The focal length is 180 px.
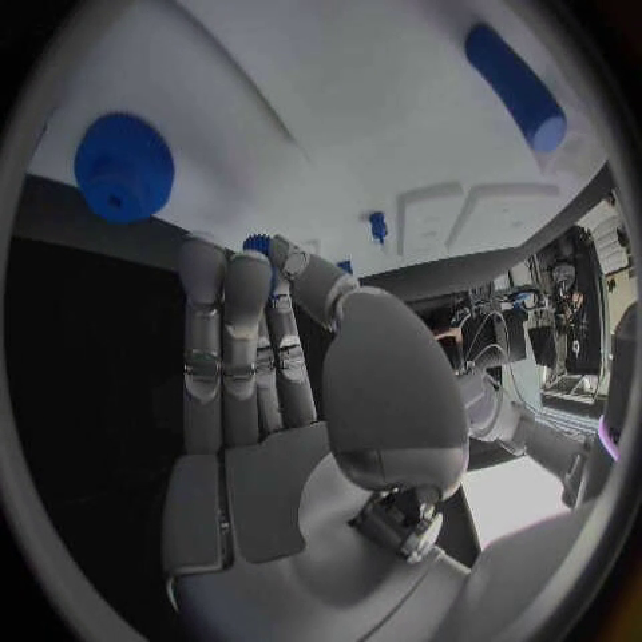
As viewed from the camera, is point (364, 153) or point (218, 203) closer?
point (364, 153)

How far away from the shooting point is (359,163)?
9.1cm

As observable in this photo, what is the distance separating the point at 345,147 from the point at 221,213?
0.095 metres

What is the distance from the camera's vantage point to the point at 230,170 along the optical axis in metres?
0.084

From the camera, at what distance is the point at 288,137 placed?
72 mm

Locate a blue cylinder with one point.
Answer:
(514, 87)

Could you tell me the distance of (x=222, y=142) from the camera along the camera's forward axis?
66 mm

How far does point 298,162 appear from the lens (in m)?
0.088

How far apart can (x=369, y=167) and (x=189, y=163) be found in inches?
4.15

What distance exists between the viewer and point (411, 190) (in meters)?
0.112

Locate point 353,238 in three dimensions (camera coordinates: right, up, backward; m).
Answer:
(0.040, 0.069, -0.181)

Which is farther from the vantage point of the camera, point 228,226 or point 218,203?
point 228,226

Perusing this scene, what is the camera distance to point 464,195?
0.350 feet

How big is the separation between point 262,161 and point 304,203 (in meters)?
0.046

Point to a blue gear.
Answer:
(122, 163)

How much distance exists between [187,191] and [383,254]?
0.218 m

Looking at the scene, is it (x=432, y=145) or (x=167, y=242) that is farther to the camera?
(x=167, y=242)

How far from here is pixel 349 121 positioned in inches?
2.53

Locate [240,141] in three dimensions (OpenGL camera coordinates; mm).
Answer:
(-38, 71, -68)
